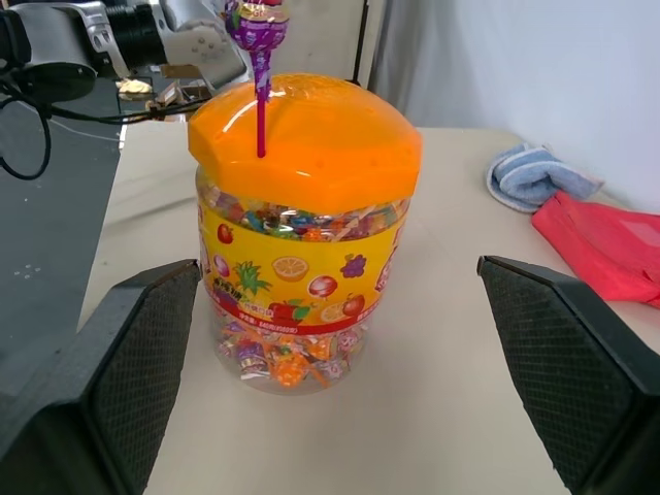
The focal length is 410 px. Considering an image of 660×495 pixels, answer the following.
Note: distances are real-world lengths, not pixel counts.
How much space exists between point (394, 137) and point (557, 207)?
440 millimetres

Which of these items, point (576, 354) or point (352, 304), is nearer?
point (576, 354)

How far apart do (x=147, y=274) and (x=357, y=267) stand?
6.76 inches

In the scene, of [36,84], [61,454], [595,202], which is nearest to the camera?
[61,454]

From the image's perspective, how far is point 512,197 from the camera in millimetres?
615

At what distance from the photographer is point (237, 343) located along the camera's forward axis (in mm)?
296

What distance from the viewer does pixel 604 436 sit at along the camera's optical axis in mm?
61

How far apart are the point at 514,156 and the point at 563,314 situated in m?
0.647

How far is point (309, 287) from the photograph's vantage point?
244 mm

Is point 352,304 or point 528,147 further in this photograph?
point 528,147

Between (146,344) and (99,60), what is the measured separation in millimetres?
361

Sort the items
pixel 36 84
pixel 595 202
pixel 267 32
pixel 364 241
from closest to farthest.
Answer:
pixel 267 32 < pixel 364 241 < pixel 36 84 < pixel 595 202

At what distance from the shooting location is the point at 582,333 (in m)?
0.065

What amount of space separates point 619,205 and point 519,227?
243 mm

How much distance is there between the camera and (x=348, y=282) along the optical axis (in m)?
0.249

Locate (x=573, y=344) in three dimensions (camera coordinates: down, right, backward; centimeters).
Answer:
(1.7, 4.2, -6.7)

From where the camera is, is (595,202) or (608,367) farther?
(595,202)

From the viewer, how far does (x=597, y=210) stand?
579 mm

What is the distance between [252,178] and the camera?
0.207m

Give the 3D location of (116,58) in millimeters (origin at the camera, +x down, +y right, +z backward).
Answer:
(-162, -178, -348)

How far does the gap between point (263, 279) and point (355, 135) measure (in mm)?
99

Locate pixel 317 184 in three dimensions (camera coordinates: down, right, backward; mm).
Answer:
(-30, -3, -203)

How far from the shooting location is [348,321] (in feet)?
0.904
